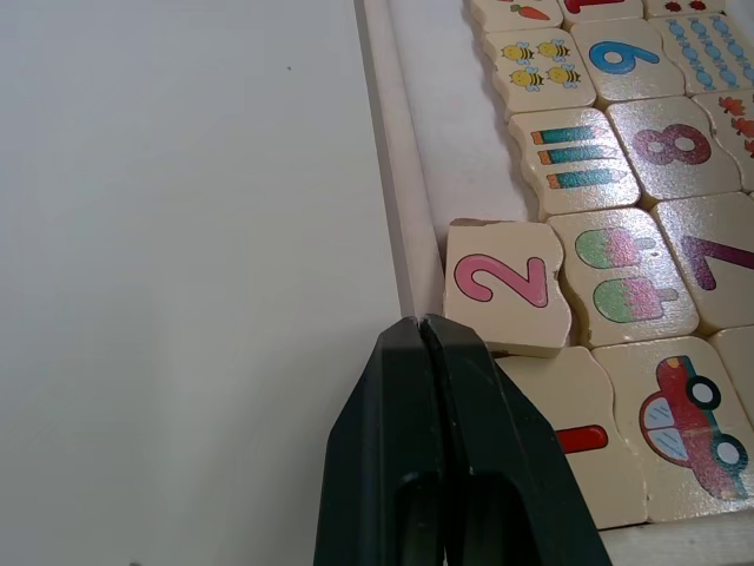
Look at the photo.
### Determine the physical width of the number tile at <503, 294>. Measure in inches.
about 1.1 inches

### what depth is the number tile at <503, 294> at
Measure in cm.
about 11.0 centimetres

